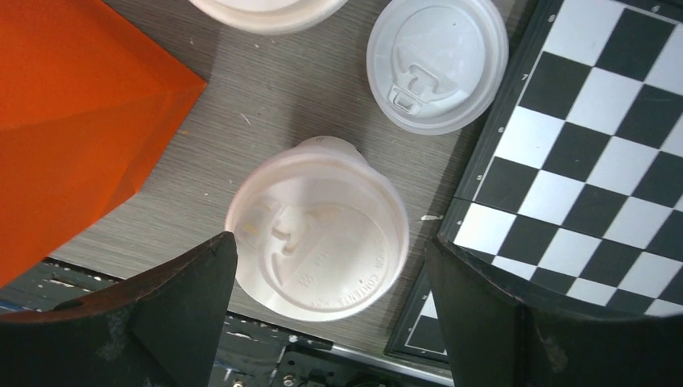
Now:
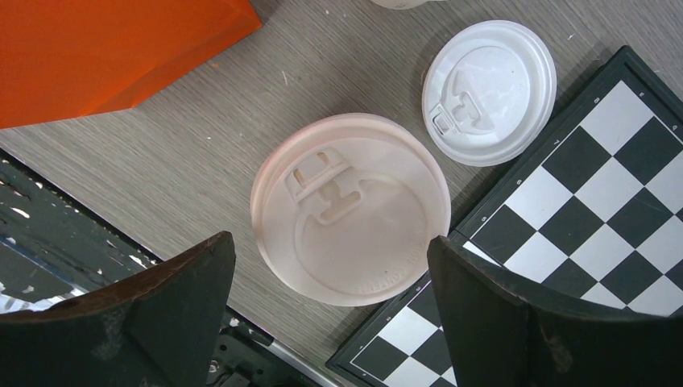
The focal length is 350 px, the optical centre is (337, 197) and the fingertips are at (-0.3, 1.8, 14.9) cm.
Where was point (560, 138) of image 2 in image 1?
[526, 71]
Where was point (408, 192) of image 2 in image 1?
[351, 209]
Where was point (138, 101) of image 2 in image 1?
[138, 187]
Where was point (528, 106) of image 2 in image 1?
[485, 49]
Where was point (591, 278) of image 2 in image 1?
[619, 195]
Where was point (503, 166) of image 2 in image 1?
[482, 118]
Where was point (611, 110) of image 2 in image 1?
[573, 21]
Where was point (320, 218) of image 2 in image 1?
[284, 253]
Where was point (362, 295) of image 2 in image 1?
[347, 306]
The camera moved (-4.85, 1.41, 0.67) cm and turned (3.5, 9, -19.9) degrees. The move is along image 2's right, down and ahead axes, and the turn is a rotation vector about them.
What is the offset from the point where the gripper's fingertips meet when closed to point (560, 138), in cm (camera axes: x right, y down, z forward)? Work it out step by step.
Same point in image 1: (526, 71)
Lens distortion: small
Corrected for the turn = (526, 71) rotated by (-3.5, -9, 19.9) degrees = (483, 159)
Parallax in x = 483 - 560 = -77 px
Pixels from centre = 483 - 337 = 146 px
Depth = (focal length · move right - pixels from centre · move ahead) / parallax = (350 · (-4.85) - 146 · 0.67) / (-77) = (-1697.5 - 97.82) / (-77) = -1795.32 / (-77) = 23.3 cm
Right of the camera ≈ 15.0 cm
Down from the camera ≈ -4.0 cm
From the fingertips = (right, down, depth) - fingertips = (15.0, -4.0, 23.3) - (-0.3, 1.8, 14.9) = (15.3, -5.8, 8.4) cm
If I closed now, would that point be between the fingertips? no
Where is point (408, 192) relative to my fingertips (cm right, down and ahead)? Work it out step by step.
Same point in image 1: (351, 209)
Lens distortion: small
Corrected for the turn = (351, 209) rotated by (-3.5, -9, 19.9) degrees = (288, 225)
Parallax in x = 288 - 408 = -120 px
Pixels from centre = 288 - 337 = -49 px
Depth = (focal length · move right - pixels from centre · move ahead) / parallax = (350 · (-4.85) - (-49) · 0.67) / (-120) = (-1697.5 - (-32.83)) / (-120) = -1664.67 / (-120) = 13.9 cm
Right of the camera = (x - centre x) · depth / focal length = (408 - 337) · 13.9 / 350 = 2.8 cm
Down from the camera = (y - centre y) · depth / focal length = (192 - 197) · 13.9 / 350 = -0.2 cm
From the fingertips = (right, down, depth) - fingertips = (2.8, -0.2, 13.9) - (-0.3, 1.8, 14.9) = (3.1, -2.0, -1.0) cm
If I closed now, would that point be between the fingertips? no
